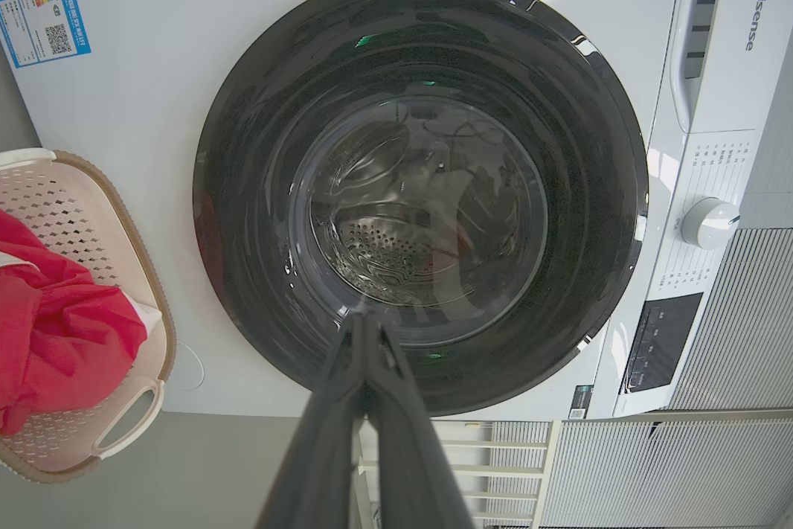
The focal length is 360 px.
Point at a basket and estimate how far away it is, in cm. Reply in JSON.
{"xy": [39, 182], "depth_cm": 34.5}
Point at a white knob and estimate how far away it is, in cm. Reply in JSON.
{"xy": [711, 221], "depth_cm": 34.9}
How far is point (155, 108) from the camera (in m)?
0.369
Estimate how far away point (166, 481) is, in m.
0.602
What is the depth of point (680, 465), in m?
1.360
